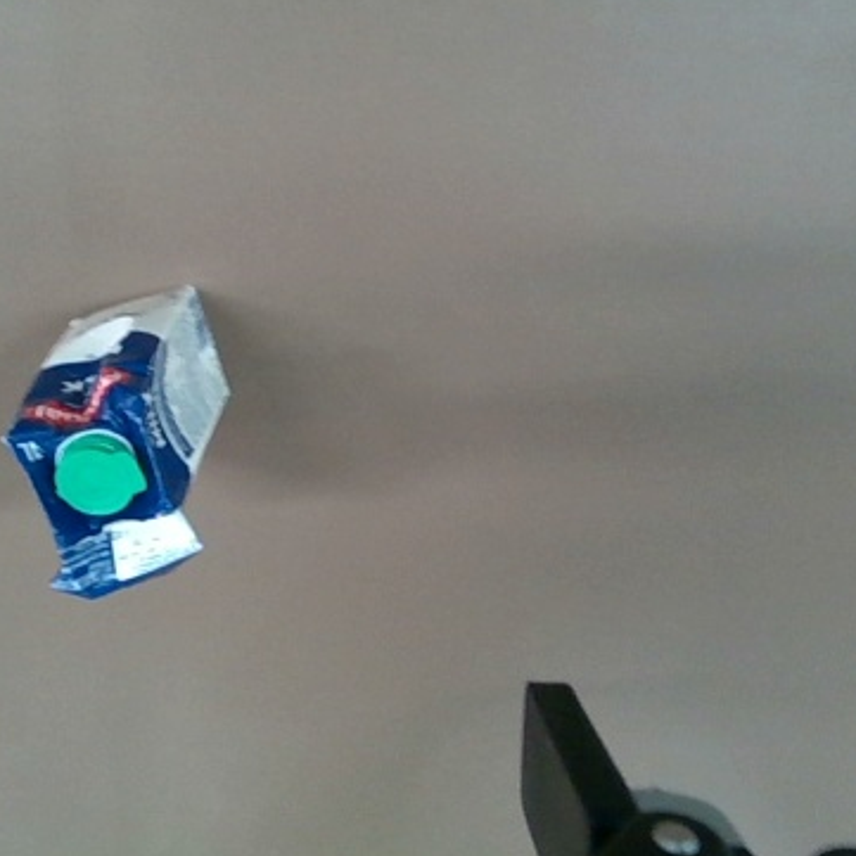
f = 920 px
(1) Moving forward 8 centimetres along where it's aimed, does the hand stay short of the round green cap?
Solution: yes
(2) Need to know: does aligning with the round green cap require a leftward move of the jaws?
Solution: yes
